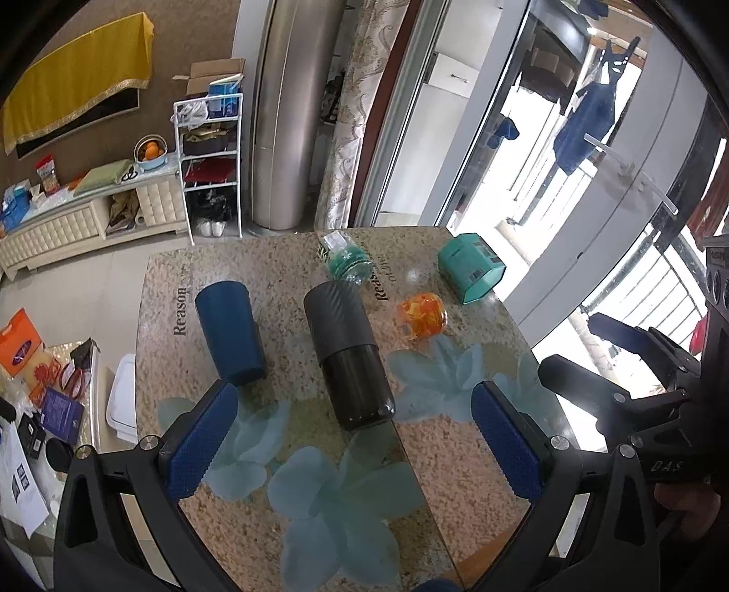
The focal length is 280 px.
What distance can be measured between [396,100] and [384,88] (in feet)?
0.292

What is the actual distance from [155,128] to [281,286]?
4.968ft

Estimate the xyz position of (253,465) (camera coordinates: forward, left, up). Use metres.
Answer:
(0.258, 0.117, -0.181)

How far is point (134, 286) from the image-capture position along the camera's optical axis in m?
1.114

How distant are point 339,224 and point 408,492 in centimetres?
143.4

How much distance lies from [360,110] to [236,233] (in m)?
0.967

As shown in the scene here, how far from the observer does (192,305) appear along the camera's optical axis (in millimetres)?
362

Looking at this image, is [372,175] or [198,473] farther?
[372,175]

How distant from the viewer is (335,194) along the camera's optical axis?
1394 mm

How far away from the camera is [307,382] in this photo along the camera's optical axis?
337mm

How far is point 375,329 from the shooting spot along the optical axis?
0.412 meters

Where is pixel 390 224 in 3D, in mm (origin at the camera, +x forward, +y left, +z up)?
(1770, -208, 513)

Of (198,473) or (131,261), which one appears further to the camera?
(131,261)

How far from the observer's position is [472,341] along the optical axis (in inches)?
17.25

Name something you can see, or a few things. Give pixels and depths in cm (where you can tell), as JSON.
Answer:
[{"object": "black cylindrical bottle", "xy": [349, 355], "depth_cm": 29.7}, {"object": "orange wrapped packet", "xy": [422, 317], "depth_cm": 37.3}, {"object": "teal box", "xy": [472, 267], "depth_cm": 43.2}, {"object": "cluttered low table", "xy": [93, 406]}, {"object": "speckled table", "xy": [456, 456], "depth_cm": 31.2}, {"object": "dark blue cup", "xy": [230, 333], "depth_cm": 28.8}]

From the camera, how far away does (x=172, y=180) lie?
111.3 cm

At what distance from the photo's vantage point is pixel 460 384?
383 mm

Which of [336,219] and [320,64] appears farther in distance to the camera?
[336,219]
